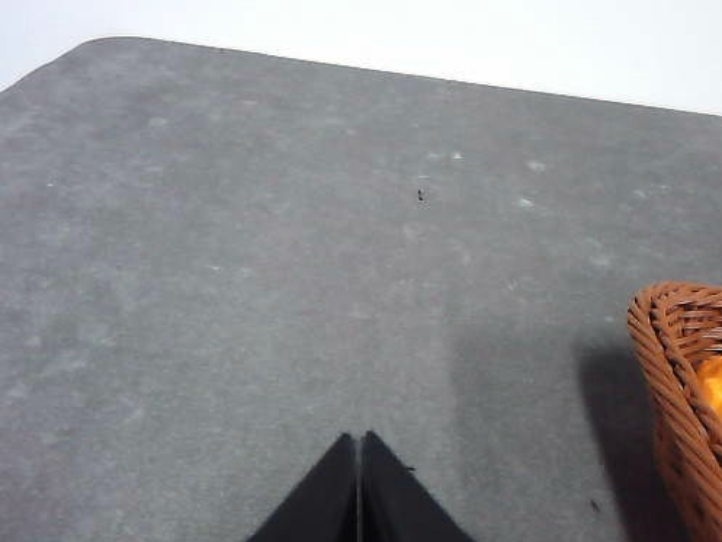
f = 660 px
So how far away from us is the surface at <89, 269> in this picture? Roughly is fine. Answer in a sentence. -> The photo places the surface at <89, 269> at a depth of 36 centimetres.
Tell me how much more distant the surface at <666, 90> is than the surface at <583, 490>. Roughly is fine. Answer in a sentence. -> With the surface at <583, 490> set to zero depth, the surface at <666, 90> sits at 45 centimetres.
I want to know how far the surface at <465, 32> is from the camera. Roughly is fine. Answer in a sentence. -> The z-distance from the camera to the surface at <465, 32> is 70 centimetres.
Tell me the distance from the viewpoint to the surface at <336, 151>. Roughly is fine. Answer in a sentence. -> The depth of the surface at <336, 151> is 53 centimetres.
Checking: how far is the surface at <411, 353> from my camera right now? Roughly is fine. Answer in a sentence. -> The surface at <411, 353> has a depth from the camera of 33 centimetres.
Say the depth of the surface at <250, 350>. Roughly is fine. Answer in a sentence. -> The surface at <250, 350> sits 32 centimetres from the camera.
